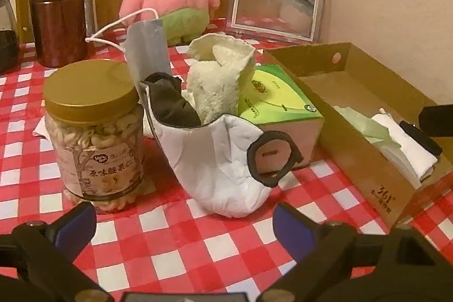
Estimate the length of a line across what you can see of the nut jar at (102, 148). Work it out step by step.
True size ≈ 16.4 cm
Endpoints: (78, 62), (120, 210)
Size in the image = √((120 − 78)² + (210 − 62)²) = 154 px
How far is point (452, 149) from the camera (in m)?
0.38
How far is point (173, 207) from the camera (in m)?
0.34
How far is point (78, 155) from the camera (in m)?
0.29
